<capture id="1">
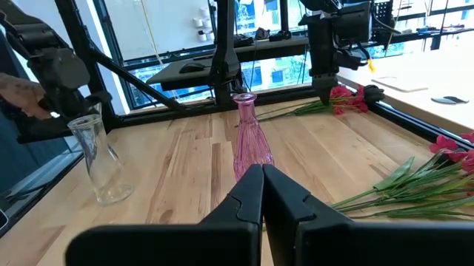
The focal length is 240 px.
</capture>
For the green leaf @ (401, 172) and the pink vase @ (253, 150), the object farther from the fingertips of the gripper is the green leaf.
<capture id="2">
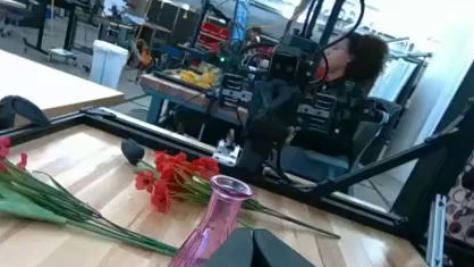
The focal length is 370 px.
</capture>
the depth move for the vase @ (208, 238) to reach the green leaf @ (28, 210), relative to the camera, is farther
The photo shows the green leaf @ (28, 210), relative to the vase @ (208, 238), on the left.
